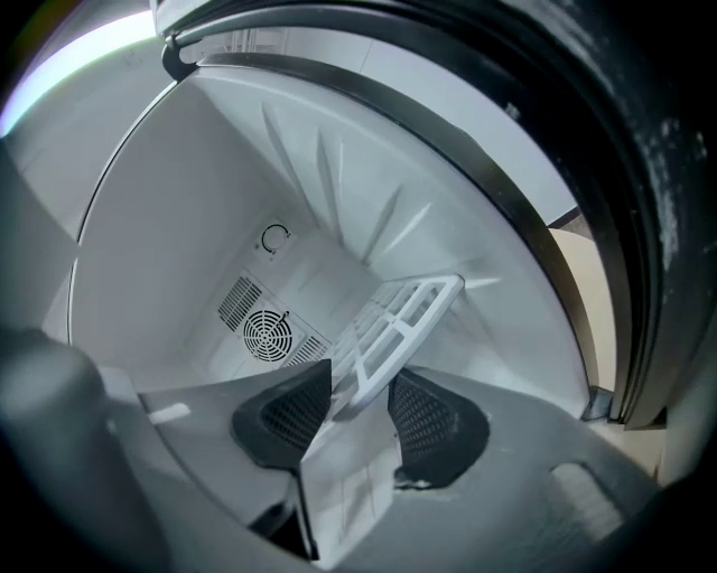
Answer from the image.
Relative to the camera, the spot at 476,385 sits at a depth of 6.4 centimetres.
Of the spot at 273,219 and the spot at 364,234, the camera is farther from the spot at 273,219.
In this image, the depth of the spot at 448,413 is roughly 5.2 centimetres.
Seen from the camera, the spot at 220,158 lies at a depth of 11.6 centimetres.
The actual distance between the spot at 364,234 and the spot at 220,158 is close to 16.4 centimetres.
